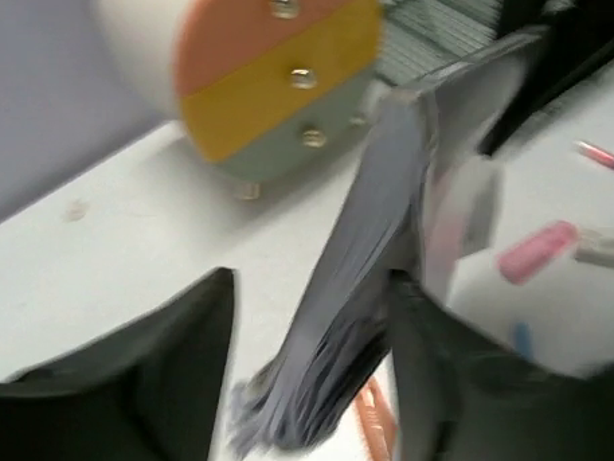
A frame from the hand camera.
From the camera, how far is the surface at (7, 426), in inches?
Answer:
1.5 in
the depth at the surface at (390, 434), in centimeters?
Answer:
6.6 cm
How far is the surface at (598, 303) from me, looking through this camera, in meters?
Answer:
0.459 m
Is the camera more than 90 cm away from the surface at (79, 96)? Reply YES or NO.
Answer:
NO
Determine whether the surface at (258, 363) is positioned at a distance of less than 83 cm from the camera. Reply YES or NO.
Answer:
YES
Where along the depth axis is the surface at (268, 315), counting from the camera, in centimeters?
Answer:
50.9 cm
